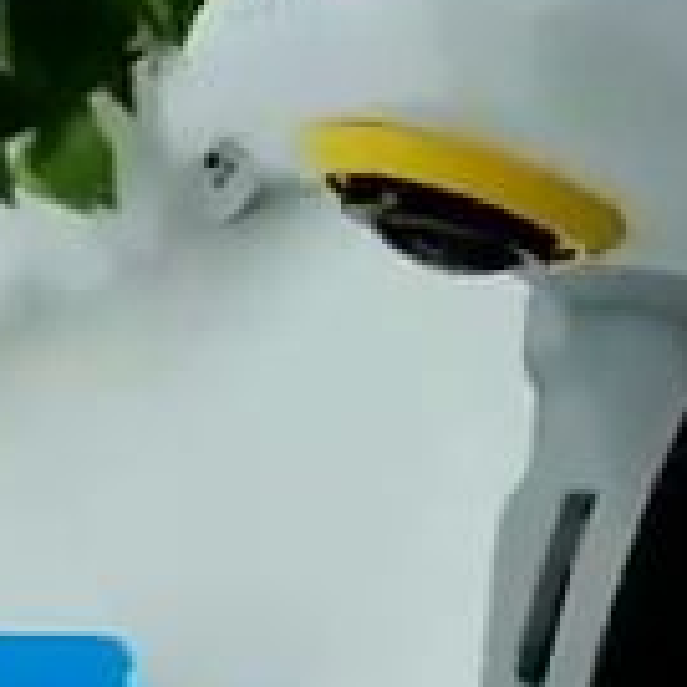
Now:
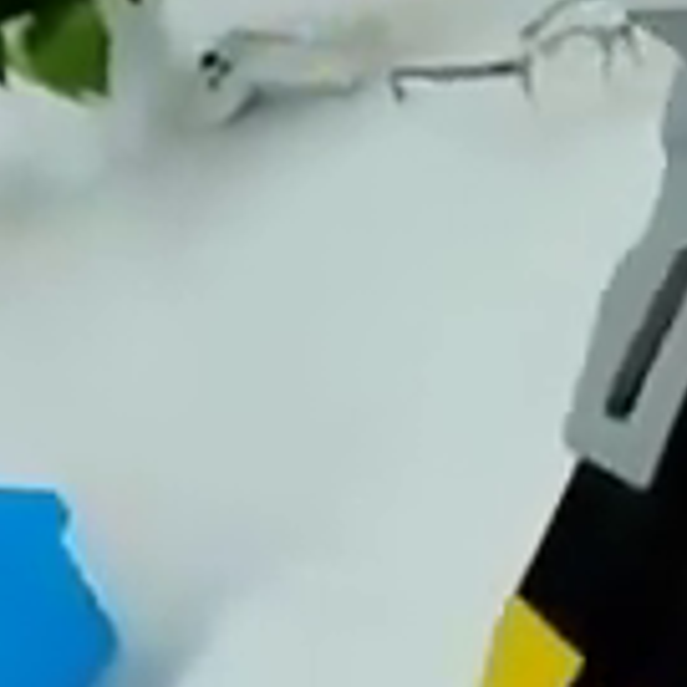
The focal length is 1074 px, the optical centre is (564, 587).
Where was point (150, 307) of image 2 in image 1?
[183, 424]
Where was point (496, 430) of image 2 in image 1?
hidden
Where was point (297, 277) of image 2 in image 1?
[323, 384]
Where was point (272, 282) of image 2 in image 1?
[299, 391]
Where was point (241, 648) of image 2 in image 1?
out of view
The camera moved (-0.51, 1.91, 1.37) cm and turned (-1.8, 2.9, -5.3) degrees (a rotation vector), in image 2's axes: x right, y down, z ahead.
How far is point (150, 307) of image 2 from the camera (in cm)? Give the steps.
In image 1: (183, 424)
Lens distortion: too large to triangulate
Depth by eye ≈ 46.2 cm
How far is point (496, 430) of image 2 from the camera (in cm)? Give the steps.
In image 1: hidden, so can't triangulate
Depth by eye ≈ 34.0 cm
